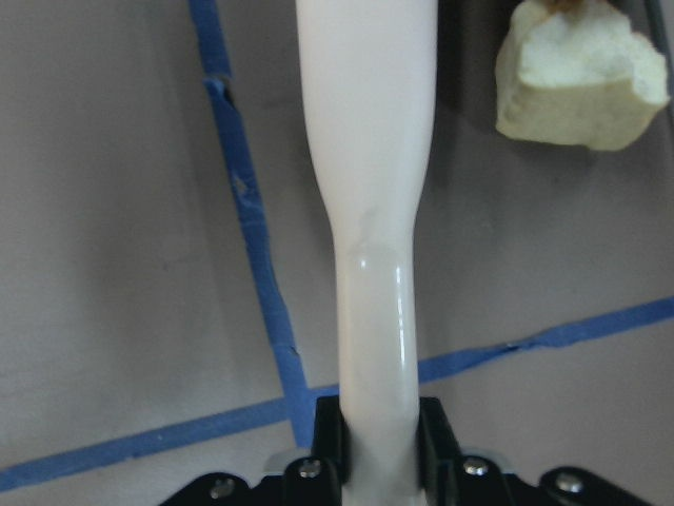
Of the two, the surface at (635, 454) and the surface at (373, 428), which one is farther back?
The surface at (635, 454).
Need depth of the surface at (534, 353) from the camera.
About 208 millimetres.
Less than 310 millimetres between the lens and the surface at (321, 138)? True or false?
True.
Depth estimate for the surface at (184, 460), please.
About 199 millimetres.
Is it more than 50 millimetres from the camera to the surface at (467, 465)? True or false?
True.
Can you tell how far the surface at (591, 337) is from the camera?
About 210 millimetres.
Length of the straight line joining the surface at (467, 465) and the surface at (321, 138)?
About 95 millimetres.
